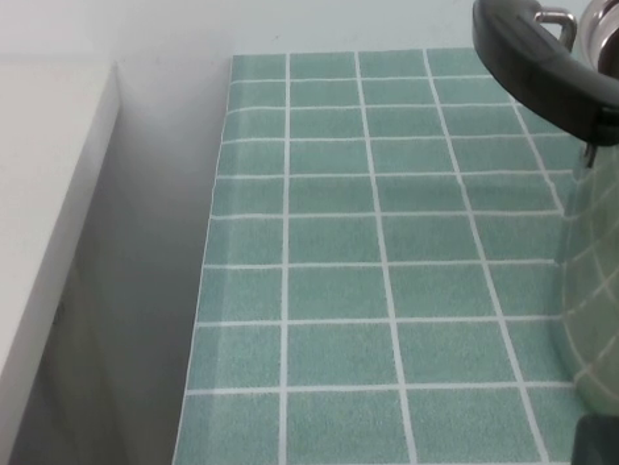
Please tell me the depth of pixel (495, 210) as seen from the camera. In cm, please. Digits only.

41.6

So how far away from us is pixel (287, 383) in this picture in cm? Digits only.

32.0

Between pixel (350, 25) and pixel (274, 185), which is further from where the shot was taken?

pixel (350, 25)

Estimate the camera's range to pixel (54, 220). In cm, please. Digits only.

41.2

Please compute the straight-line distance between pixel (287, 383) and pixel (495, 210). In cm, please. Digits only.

16.1

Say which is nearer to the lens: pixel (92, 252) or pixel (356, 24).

pixel (356, 24)

